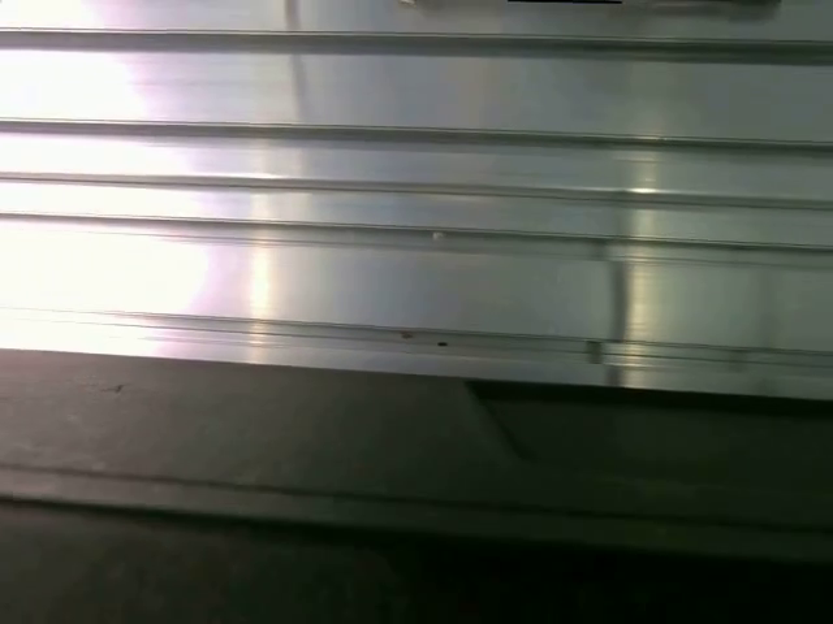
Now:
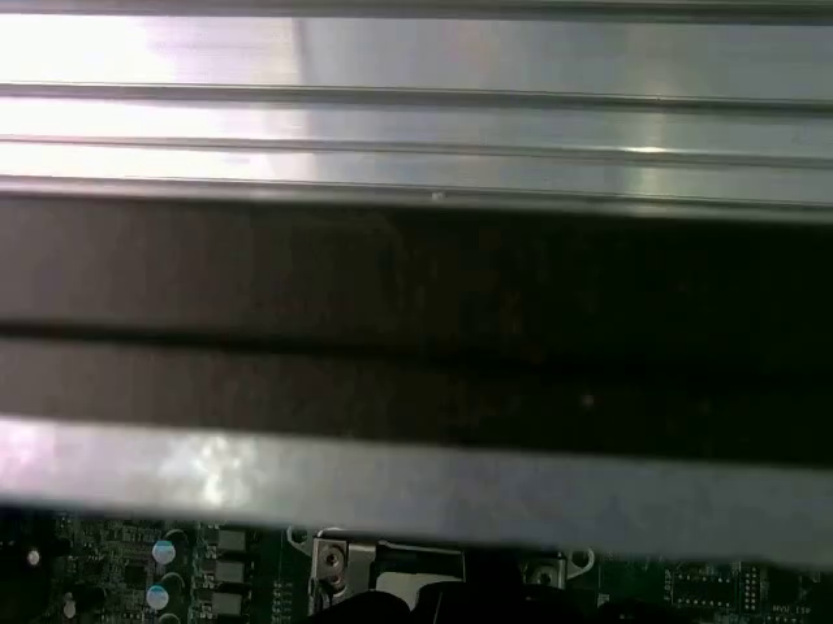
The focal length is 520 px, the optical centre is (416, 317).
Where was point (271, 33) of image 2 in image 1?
[268, 69]
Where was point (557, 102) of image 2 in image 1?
[559, 141]
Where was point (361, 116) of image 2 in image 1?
[358, 155]
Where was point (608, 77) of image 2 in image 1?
[612, 116]
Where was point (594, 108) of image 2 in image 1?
[597, 148]
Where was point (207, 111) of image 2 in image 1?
[200, 149]
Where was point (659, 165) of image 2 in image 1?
[664, 207]
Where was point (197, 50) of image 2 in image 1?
[190, 86]
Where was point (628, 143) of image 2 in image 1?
[634, 184]
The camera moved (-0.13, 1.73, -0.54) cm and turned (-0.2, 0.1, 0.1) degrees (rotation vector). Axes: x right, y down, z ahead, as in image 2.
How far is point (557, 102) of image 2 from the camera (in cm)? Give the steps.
Match in image 1: (559, 141)
Lens distortion: small
With the camera's turn undone = (559, 141) rotated by (0.2, -0.1, -0.1) degrees = (558, 139)
Shift in y = 139 − 102 = 37 px
Pixels from centre = 139 − 317 = -178 px
Depth = (focal length × move down − pixels from centre × move ahead) / shift = (520 × 1.73 − (-178) × (-0.54)) / 37 = (899.6 − 96.12) / 37 = 803.48 / 37 = 21.7 cm
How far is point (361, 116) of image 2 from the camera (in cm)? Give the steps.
Match in image 1: (358, 155)
Lens distortion: small
With the camera's turn undone = (358, 155) rotated by (0.2, -0.1, -0.1) degrees = (357, 153)
Shift in y = 153 − 116 = 37 px
Pixels from centre = 153 − 317 = -164 px
Depth = (focal length × move down − pixels from centre × move ahead) / shift = (520 × 1.73 − (-164) × (-0.54)) / 37 = (899.6 − 88.56) / 37 = 811.04 / 37 = 21.9 cm
